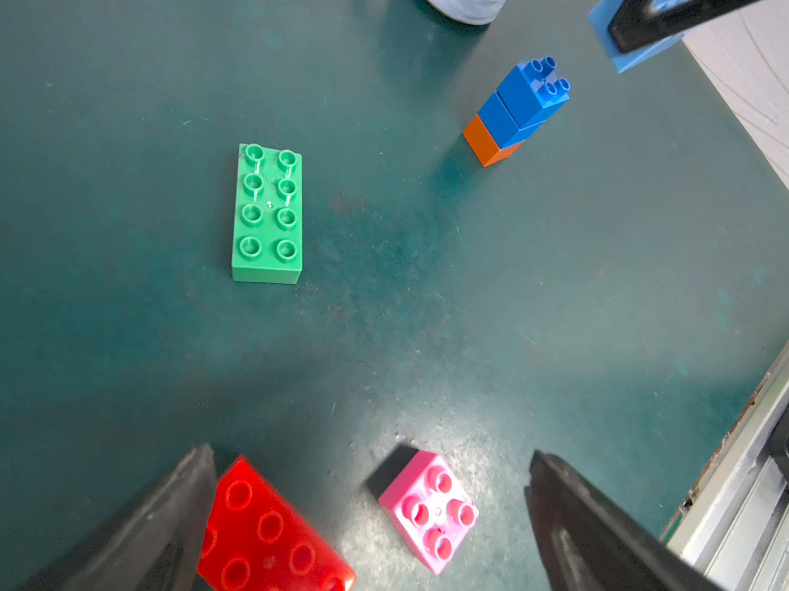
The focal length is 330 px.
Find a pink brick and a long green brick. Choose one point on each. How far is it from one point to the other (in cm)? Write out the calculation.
Pink brick: pixel (429, 509), depth ~ 13.8 cm
Long green brick: pixel (266, 215), depth ~ 15.9 cm
Offset across the image ~ 14.0 cm
Depth offset = 15.9 - 13.8 = 2.1 cm
Straight-line distance = sqrt(offset across the image**2 + depth offset**2) = sqrt(14.0**2 + 2.1**2) = 14.2 cm
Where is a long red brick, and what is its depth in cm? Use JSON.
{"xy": [262, 532], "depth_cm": 11.8}
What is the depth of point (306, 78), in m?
0.21
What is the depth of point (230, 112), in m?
0.19
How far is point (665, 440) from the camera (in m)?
0.23
